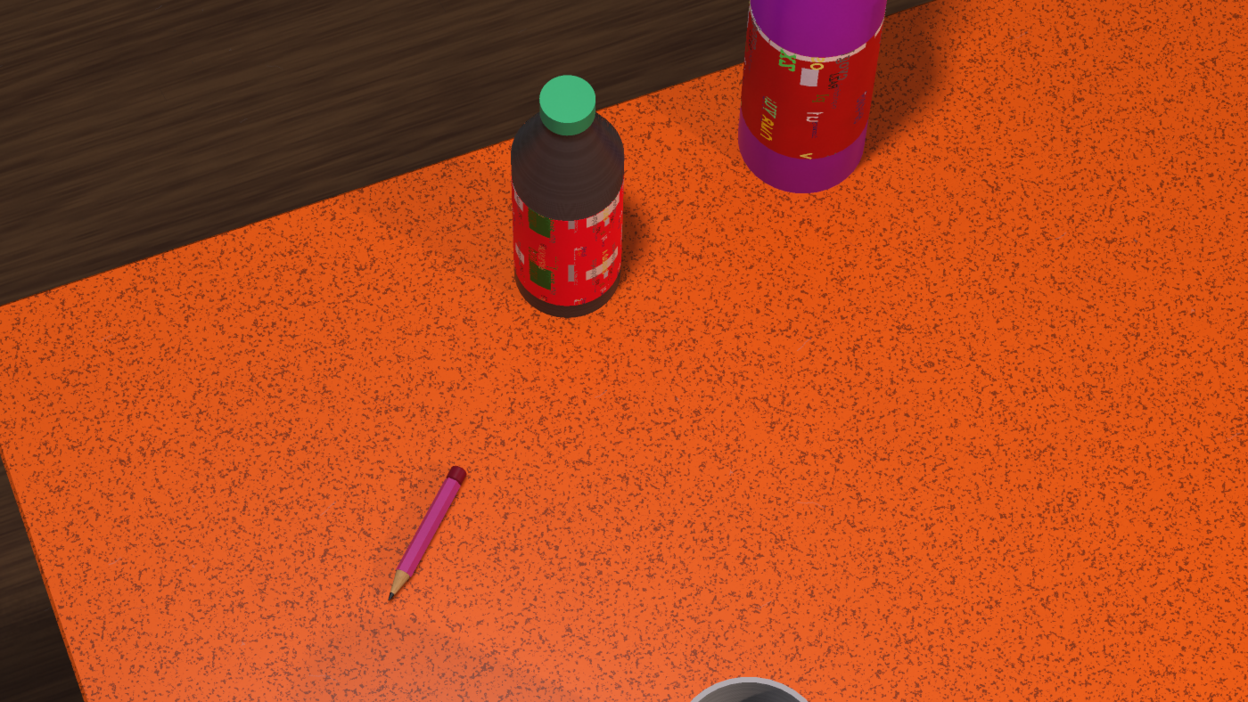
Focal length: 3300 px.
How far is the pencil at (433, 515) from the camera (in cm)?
191.4
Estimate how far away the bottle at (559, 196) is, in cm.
183.0
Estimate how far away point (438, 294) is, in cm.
192.6
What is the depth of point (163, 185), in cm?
280.0
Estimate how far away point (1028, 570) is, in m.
1.851
